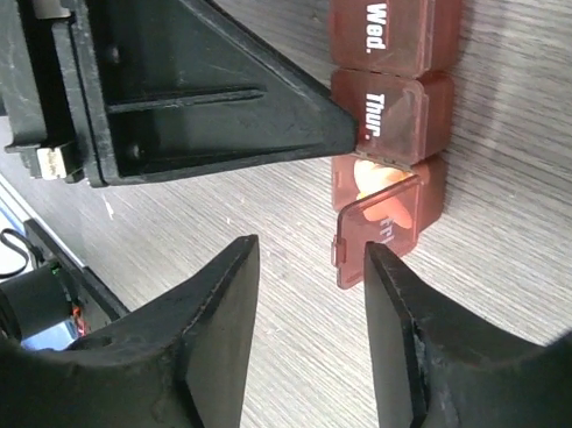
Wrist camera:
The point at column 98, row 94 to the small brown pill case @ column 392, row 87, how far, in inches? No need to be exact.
3 inches
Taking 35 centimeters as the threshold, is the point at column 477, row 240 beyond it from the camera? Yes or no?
no
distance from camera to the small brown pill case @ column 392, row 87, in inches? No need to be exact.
6 inches
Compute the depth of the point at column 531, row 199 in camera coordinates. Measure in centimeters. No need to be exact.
16 centimeters
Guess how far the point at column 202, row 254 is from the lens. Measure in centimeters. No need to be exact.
33 centimeters
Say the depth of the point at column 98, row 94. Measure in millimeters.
145 millimeters
